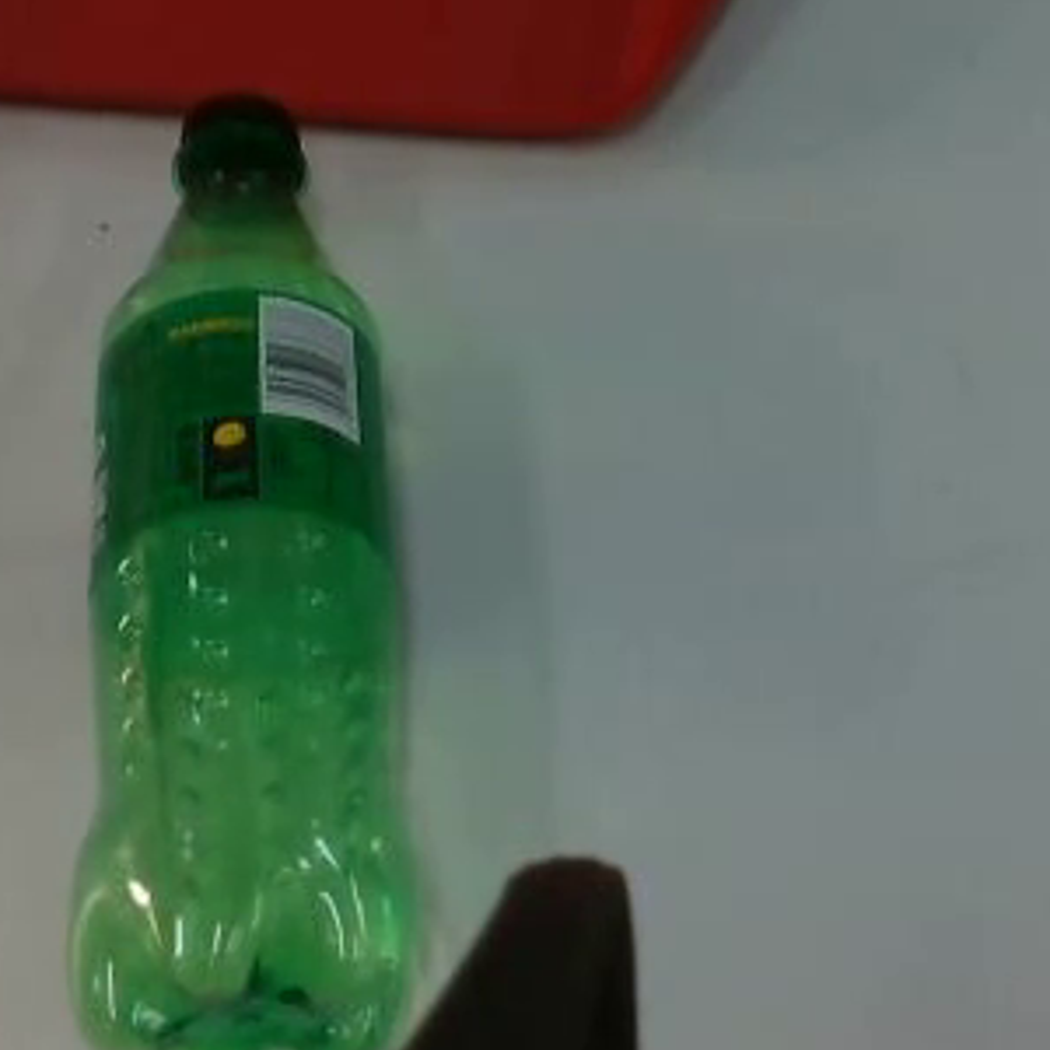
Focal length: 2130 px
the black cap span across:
27 mm
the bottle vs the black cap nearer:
the bottle
